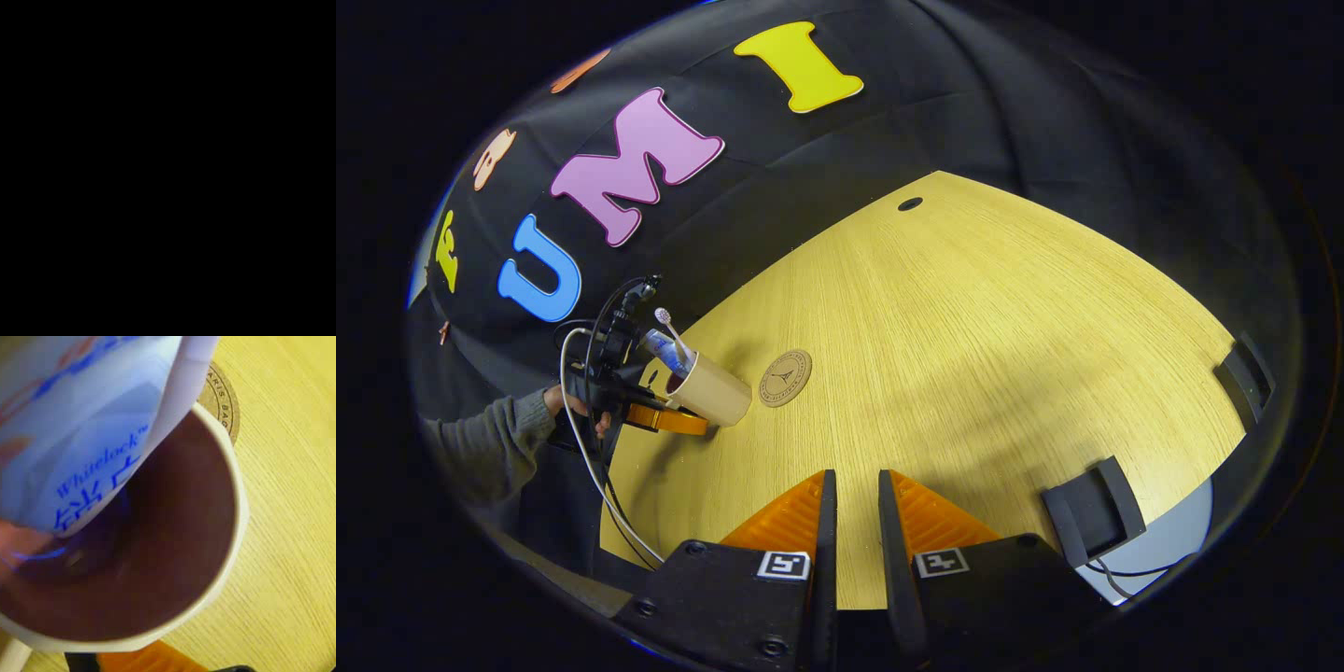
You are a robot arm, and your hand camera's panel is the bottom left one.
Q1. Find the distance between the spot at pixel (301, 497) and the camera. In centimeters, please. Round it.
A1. 24 cm

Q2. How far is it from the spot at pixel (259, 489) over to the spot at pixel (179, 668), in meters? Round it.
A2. 0.15 m

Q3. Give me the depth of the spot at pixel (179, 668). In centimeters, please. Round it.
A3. 10 cm

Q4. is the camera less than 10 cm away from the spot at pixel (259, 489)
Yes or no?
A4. No

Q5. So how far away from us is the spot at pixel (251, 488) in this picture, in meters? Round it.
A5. 0.22 m

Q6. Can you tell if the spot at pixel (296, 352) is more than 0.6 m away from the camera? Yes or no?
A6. No

